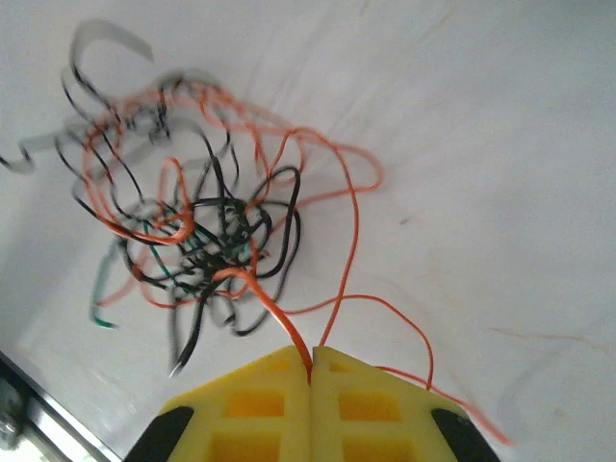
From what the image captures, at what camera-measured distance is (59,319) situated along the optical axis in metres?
0.324

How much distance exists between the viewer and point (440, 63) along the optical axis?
0.184 m

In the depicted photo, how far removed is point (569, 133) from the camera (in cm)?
16.2

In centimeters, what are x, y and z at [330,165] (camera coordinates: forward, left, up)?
(21.1, -1.4, 3.7)

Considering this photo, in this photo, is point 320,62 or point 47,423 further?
point 47,423

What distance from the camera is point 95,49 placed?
0.291 m

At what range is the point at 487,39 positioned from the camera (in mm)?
175

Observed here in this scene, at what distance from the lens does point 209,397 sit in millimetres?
68

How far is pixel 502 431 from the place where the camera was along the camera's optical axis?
0.178 meters

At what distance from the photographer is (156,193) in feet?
0.881

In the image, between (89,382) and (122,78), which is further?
(89,382)

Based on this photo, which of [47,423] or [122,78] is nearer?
[122,78]

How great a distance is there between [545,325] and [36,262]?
0.387 metres

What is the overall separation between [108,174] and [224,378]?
26.4 cm

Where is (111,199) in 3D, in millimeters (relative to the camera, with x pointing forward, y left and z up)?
(289, 150, 24)

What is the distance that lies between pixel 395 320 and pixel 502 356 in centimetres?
5.2

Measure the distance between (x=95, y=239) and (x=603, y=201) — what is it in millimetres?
325

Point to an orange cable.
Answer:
(279,318)
